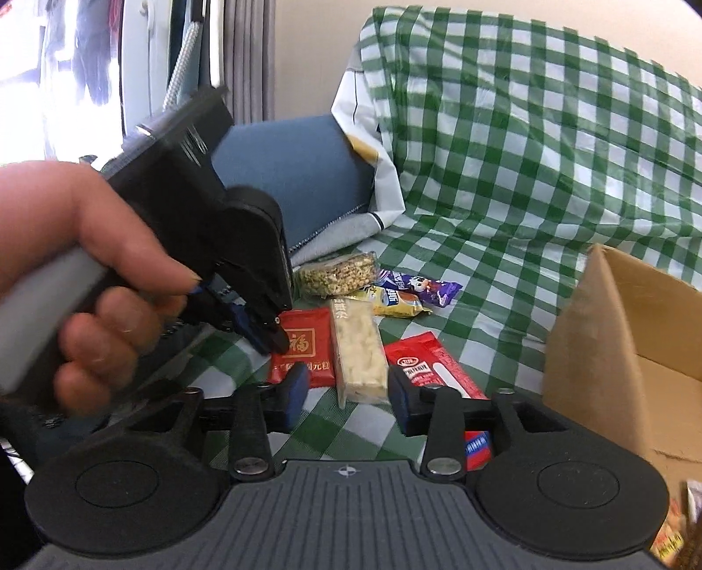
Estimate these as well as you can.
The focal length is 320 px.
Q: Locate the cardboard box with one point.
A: 606,351
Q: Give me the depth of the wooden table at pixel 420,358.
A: I don't see the wooden table anywhere in the frame.
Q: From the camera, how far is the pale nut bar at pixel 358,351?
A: 26.8 centimeters
